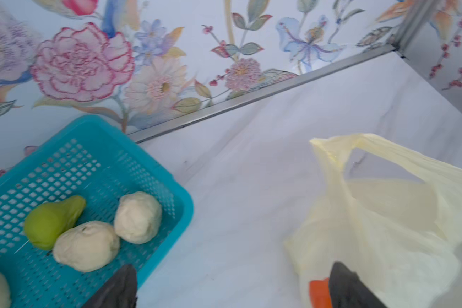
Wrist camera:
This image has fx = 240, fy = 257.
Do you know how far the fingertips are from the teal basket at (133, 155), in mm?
Looks like 314 mm.
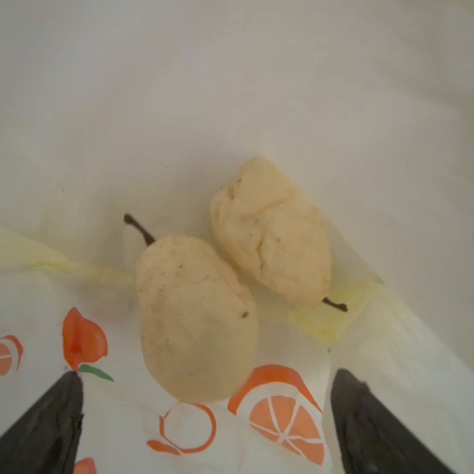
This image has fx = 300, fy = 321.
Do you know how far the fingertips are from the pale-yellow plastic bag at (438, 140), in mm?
Looks like 227 mm.
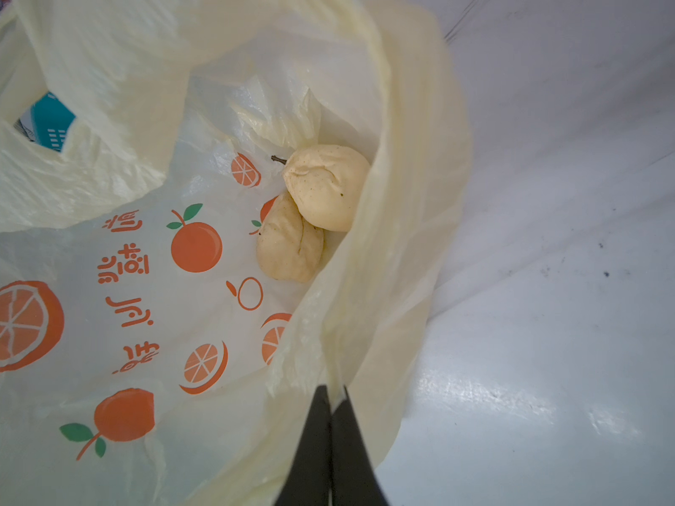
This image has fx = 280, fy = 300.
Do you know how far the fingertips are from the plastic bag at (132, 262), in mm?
Looks like 214 mm.
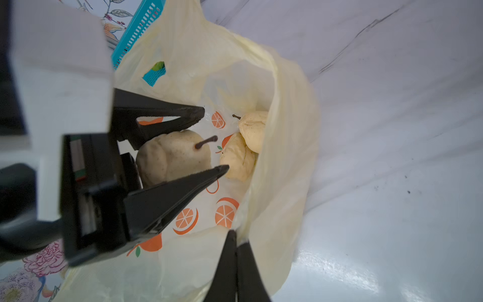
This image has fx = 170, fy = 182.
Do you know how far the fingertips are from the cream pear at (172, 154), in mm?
Looks like 87 mm.
